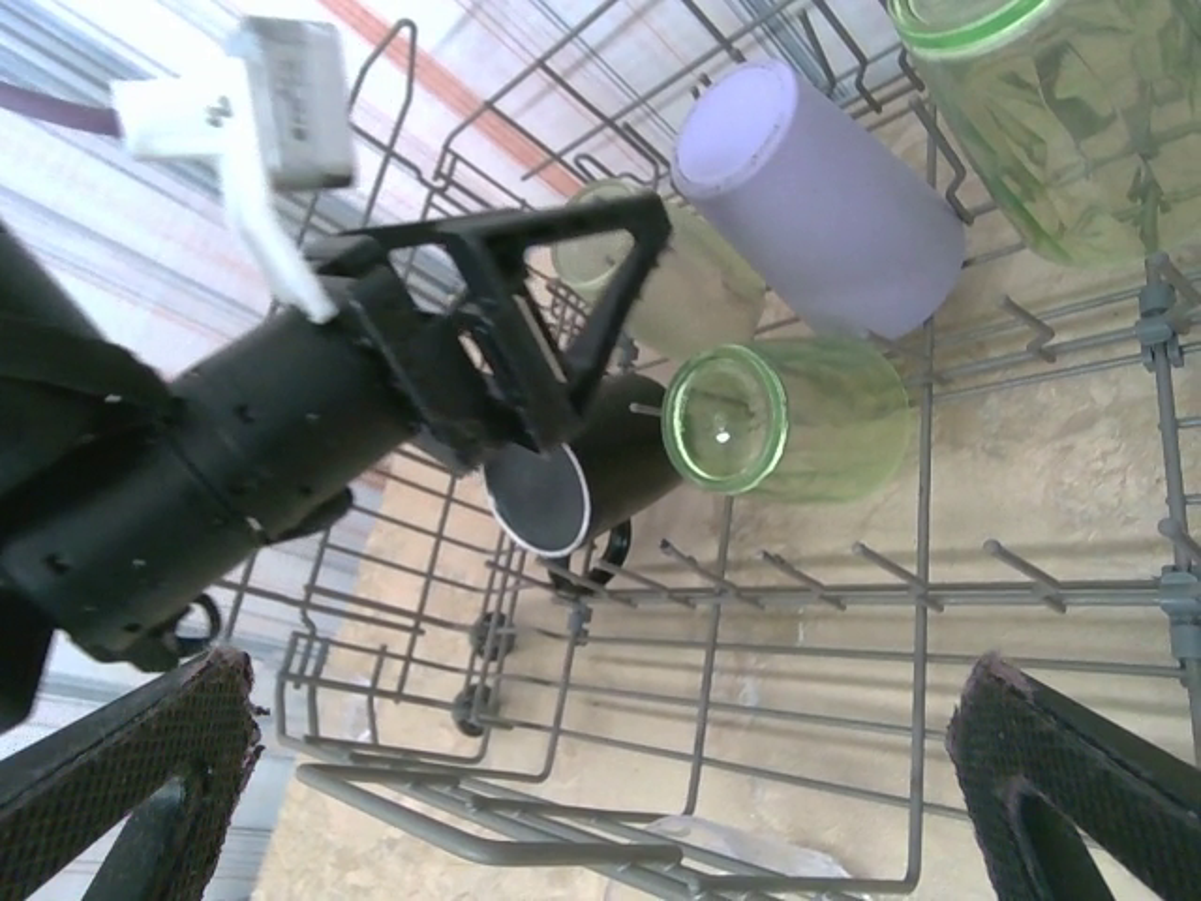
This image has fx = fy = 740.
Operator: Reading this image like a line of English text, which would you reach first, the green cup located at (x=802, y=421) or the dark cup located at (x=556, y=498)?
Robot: the dark cup
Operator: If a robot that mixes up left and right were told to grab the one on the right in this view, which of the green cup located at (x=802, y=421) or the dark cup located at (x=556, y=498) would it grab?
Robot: the dark cup
